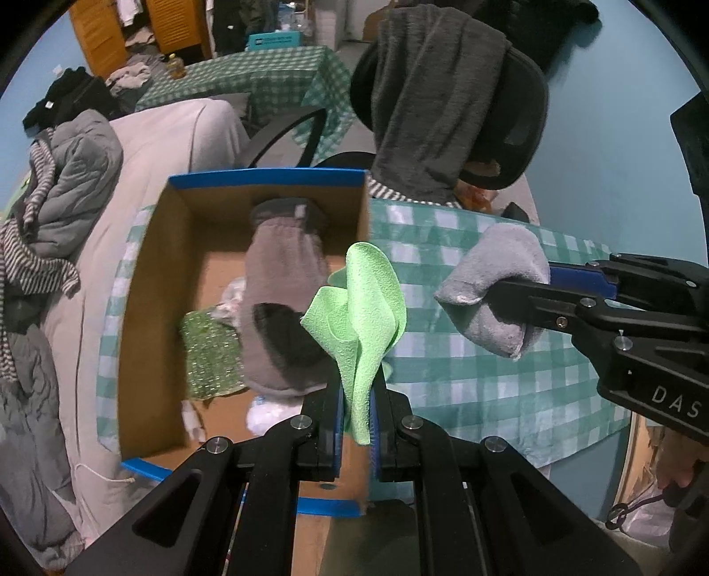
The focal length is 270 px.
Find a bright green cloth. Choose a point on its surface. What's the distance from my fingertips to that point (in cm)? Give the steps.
Where the fingertips would meet: pixel (352, 369), depth ≈ 13.1 cm
Bright green cloth: pixel (355, 318), depth ≈ 10.8 cm
Forward = object depth − fingertip depth = 10.8 − 13.1 = -2.3 cm
Right of the fingertips ≈ 0.1 cm
Down from the fingertips ≈ -2.7 cm
Total distance = √(forward² + right² + down²) = √((-2.3)² + 0.1² + (-2.7)²) = 3.5 cm
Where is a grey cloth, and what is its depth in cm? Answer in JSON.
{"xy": [429, 72], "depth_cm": 40.2}
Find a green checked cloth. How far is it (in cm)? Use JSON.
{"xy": [282, 79], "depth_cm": 98.8}
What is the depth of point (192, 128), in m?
0.699
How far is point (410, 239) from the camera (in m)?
0.345
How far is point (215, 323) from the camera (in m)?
0.279
